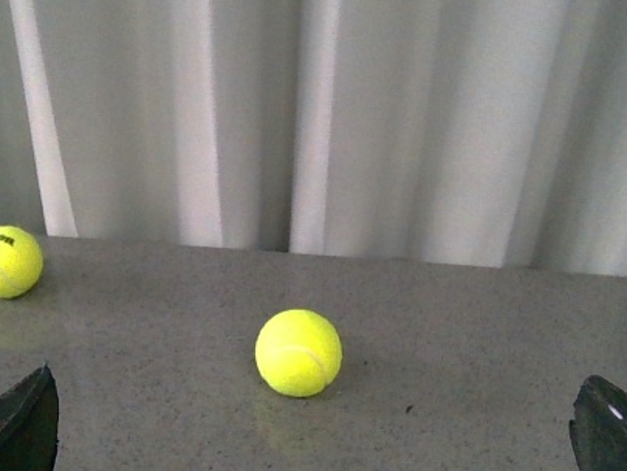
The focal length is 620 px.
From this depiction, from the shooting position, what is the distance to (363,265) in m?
0.67

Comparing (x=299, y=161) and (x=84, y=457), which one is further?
(x=299, y=161)

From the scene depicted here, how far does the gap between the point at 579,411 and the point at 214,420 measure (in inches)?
15.07

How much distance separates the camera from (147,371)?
491 mm

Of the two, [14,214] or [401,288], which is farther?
[14,214]

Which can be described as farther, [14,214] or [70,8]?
[14,214]

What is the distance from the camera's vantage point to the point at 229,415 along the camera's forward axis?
0.46m

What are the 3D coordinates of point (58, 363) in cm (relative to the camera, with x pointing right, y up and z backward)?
(-21.1, -10.6, -49.0)

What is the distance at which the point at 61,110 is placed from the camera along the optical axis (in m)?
0.59

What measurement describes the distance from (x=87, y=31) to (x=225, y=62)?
0.446 ft

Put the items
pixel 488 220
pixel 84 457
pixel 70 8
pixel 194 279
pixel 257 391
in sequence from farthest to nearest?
pixel 488 220, pixel 194 279, pixel 70 8, pixel 257 391, pixel 84 457

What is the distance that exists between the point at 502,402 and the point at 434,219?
23.9 cm

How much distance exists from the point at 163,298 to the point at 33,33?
273 mm

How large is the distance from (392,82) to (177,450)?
388 mm

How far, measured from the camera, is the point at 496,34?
56.9 centimetres

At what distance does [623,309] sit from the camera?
2.071ft

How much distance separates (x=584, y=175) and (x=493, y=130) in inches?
5.32

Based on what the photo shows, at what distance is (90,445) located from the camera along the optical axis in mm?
418

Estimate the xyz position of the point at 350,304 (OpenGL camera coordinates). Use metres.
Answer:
(0.035, -0.067, -0.601)

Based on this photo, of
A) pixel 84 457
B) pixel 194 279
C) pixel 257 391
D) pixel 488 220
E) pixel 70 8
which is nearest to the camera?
pixel 84 457

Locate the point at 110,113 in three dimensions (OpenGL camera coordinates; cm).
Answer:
(-21.0, 12.6, -62.3)

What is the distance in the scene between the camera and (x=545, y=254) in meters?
0.73

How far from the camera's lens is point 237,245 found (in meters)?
0.69
